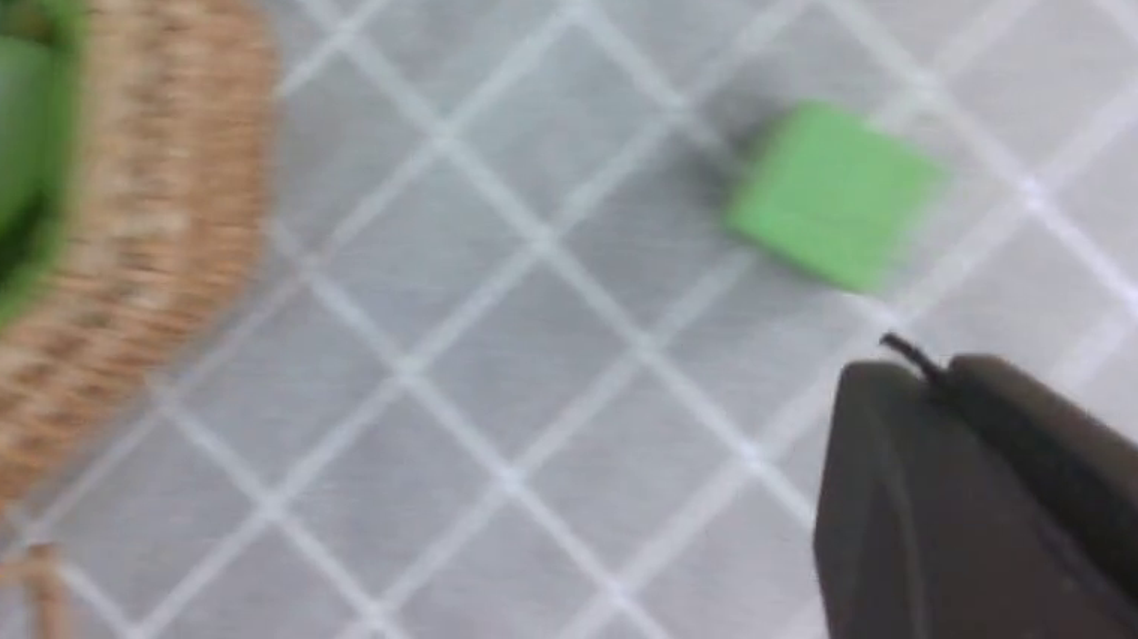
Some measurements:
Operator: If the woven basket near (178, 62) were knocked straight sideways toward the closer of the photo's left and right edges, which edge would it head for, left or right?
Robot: Left.
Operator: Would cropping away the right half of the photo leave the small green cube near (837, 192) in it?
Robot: No.
